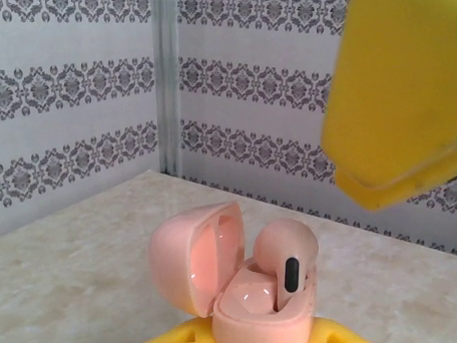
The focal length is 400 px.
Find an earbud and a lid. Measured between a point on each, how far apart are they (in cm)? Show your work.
Earbud: at (287, 247), depth ≈ 9.2 cm
Lid: at (195, 252), depth ≈ 8.1 cm
Difference in the image plane ≈ 2.0 cm
Depth difference = 9.2 − 8.1 = 1.1 cm
Straight-line distance = √(difference in the image plane² + depth difference²) = √(2.0² + 1.1²) = 2.3 cm
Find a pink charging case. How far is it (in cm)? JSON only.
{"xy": [201, 274], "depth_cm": 8.2}
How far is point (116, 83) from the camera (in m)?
0.750
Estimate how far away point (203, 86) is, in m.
0.823
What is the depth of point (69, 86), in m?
0.665
